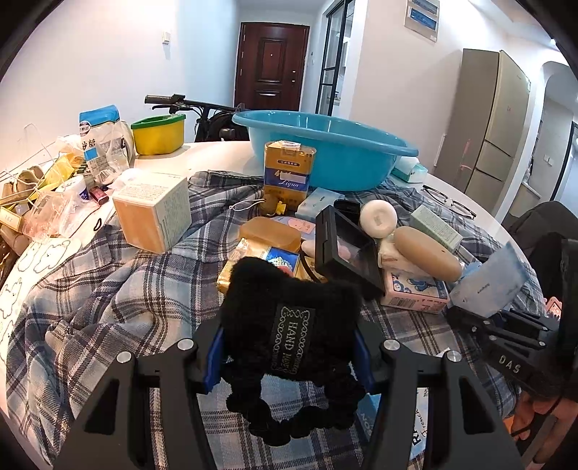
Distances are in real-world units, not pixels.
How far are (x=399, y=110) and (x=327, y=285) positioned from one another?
1.846 m

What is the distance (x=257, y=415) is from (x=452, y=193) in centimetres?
65.1

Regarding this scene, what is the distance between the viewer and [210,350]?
0.073 metres

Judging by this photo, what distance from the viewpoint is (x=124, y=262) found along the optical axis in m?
0.177

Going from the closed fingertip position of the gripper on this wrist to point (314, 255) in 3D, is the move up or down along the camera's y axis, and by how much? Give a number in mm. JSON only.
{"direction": "up", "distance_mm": 25}

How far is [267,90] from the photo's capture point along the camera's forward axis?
331.0 centimetres

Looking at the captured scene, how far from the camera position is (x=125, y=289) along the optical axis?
13.2 cm

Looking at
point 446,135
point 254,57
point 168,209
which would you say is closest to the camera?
point 168,209

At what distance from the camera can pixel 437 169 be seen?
63.51 inches

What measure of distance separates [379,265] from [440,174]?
197.2 centimetres

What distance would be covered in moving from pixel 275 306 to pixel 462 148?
1.975 metres

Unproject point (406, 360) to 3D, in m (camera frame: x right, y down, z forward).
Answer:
(0.043, 0.043, 0.065)

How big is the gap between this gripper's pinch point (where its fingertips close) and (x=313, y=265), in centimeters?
5.7

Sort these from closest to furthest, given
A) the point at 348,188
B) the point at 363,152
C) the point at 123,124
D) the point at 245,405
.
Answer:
1. the point at 245,405
2. the point at 363,152
3. the point at 348,188
4. the point at 123,124

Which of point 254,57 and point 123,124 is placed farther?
point 254,57

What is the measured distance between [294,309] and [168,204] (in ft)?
0.495

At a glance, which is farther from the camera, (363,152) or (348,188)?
(348,188)

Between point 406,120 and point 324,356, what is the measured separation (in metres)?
1.916

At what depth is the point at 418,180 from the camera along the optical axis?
0.468 meters

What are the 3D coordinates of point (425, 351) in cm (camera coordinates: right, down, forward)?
(11.7, 9.3, 14.8)

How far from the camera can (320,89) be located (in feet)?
8.040

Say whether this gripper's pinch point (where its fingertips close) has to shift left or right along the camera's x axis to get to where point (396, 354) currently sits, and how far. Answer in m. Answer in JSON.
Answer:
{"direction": "right", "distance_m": 0.041}

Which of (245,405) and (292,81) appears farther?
(292,81)

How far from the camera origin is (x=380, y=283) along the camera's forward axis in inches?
7.16

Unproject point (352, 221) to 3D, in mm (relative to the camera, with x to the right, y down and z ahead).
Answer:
(67, -23, 226)

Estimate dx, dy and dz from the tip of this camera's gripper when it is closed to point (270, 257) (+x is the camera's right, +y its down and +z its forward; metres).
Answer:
(-0.014, -0.023, 0.051)

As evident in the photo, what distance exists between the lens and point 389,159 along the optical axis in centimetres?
28.9
